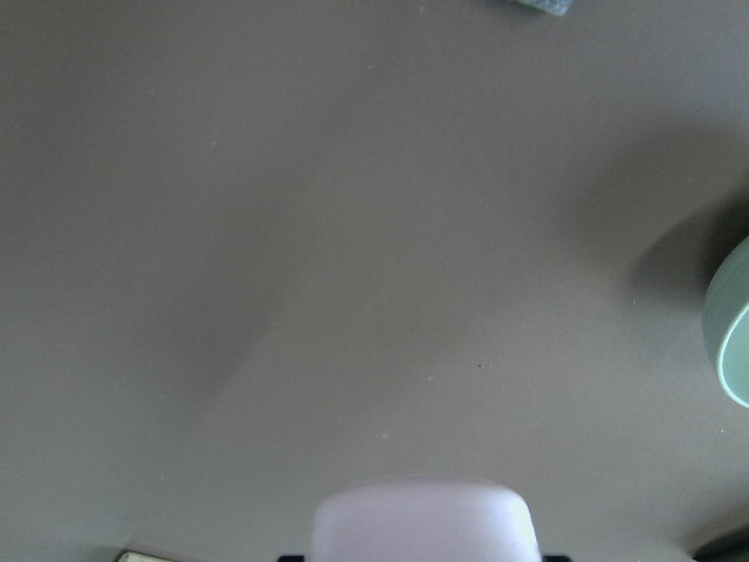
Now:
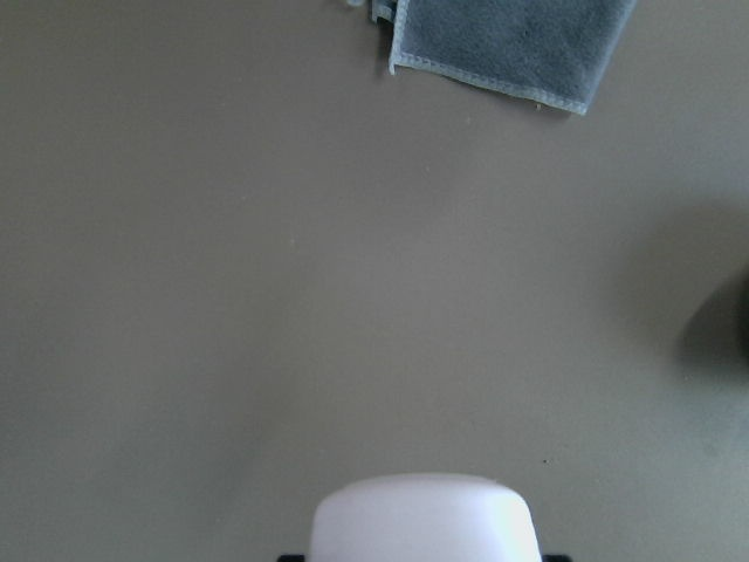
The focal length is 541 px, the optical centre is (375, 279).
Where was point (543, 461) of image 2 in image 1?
[478, 366]
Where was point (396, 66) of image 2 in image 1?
out of view
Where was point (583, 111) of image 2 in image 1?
[562, 11]
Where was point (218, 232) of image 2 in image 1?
[126, 129]
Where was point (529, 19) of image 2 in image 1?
out of view
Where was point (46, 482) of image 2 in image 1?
out of view
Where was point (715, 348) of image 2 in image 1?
[671, 275]
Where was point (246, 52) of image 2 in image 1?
out of view
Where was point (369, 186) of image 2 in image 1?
[298, 85]
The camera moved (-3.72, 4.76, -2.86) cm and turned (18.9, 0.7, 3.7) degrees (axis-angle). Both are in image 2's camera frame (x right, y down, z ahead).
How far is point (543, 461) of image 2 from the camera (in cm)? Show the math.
Match in image 1: (478, 366)
Lens distortion: small
With the camera's turn undone = (478, 366) rotated by (-18.9, -0.7, -3.7) degrees = (495, 559)
Disparity in y = 559 - 461 = 98 px
Pixels from centre = 559 - 279 = 280 px
Depth = (focal length * move down - pixels from centre * move ahead) / disparity = (541 * 4.76 - 280 * (-2.86)) / 98 = (2575.16 - (-800.8)) / 98 = 3375.96 / 98 = 34.4 cm
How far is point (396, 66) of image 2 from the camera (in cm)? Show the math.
Match in image 1: out of view, so can't triangulate
Estimated depth: about 26.9 cm
